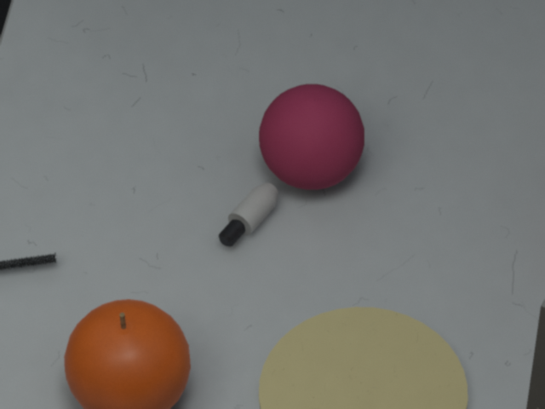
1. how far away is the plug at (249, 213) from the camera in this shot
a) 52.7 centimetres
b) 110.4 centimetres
b)
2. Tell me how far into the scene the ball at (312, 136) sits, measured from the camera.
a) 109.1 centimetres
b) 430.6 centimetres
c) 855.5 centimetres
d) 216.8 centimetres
a)
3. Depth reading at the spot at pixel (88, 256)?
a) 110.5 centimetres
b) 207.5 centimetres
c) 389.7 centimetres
a)
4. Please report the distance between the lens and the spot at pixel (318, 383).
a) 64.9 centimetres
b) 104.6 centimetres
b)
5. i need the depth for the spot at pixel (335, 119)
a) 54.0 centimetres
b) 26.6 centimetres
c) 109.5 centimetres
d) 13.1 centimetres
c)
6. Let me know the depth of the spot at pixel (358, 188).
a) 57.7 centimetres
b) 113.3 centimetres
b)
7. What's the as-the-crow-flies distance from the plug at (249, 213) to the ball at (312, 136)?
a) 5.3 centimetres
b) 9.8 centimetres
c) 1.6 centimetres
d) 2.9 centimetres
a)
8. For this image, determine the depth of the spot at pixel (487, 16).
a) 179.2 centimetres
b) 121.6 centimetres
b)
